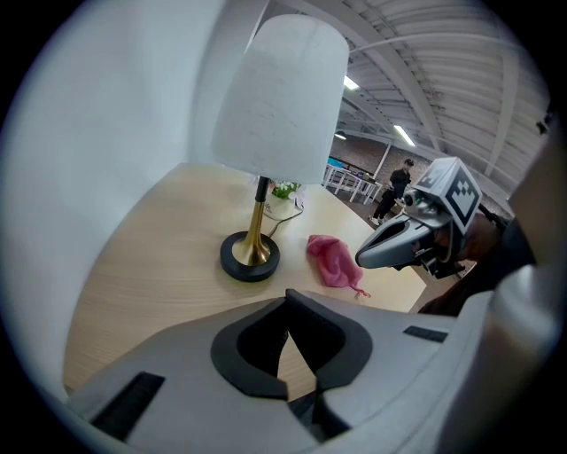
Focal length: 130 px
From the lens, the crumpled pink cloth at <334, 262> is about 298 millimeters away.
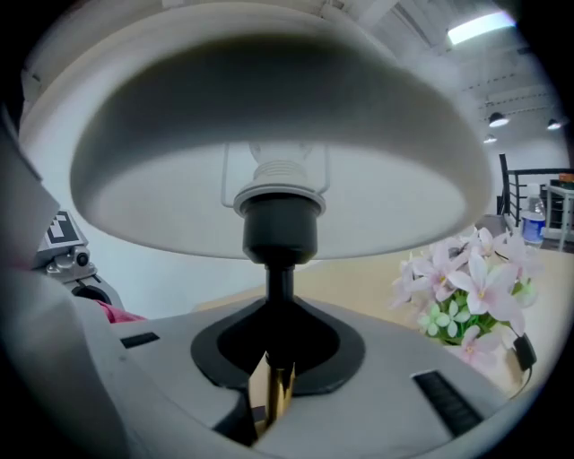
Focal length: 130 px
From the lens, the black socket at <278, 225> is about 71 millimeters away.
